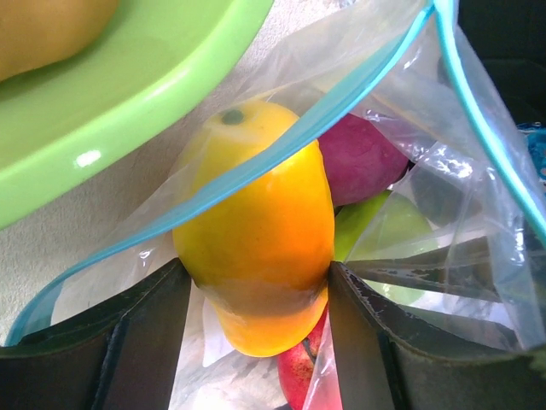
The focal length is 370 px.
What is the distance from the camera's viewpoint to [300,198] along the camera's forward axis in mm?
113

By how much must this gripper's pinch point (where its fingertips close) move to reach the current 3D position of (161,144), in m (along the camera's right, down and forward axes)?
(-0.042, -0.051, 0.008)

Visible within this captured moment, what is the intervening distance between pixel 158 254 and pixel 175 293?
0.050 metres

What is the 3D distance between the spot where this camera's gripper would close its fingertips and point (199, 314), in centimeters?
6.8

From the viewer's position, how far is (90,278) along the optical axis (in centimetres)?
15.4

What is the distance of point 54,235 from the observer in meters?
0.140

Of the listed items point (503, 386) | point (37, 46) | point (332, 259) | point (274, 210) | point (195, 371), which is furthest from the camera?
point (195, 371)

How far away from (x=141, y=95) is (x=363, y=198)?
14.4 centimetres

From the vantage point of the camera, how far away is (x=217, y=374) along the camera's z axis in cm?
22.3

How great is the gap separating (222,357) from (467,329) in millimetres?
141

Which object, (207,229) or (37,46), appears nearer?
(37,46)

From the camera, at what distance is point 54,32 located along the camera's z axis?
0.230ft

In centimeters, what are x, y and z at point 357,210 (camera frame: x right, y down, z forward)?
(4.5, 0.3, 19.9)

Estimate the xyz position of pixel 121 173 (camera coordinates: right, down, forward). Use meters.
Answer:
(-0.061, -0.013, 0.150)

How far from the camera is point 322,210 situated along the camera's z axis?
12.2 cm

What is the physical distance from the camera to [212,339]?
0.209 meters

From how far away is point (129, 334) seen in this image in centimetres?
8.4

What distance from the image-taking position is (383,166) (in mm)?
176

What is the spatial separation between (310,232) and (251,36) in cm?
6.2

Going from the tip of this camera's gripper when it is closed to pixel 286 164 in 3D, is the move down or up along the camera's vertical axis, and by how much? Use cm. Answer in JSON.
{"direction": "up", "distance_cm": 3.7}

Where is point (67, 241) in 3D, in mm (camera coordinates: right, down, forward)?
(-81, 14, 145)

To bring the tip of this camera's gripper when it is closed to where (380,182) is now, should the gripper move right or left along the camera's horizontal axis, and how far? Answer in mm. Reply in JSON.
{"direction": "right", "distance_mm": 59}

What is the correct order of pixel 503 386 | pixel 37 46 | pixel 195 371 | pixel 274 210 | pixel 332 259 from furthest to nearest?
pixel 195 371, pixel 332 259, pixel 274 210, pixel 37 46, pixel 503 386

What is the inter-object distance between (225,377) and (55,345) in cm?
18.1

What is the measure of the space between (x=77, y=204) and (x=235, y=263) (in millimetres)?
71

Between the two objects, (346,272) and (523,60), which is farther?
(523,60)

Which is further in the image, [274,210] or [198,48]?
[274,210]
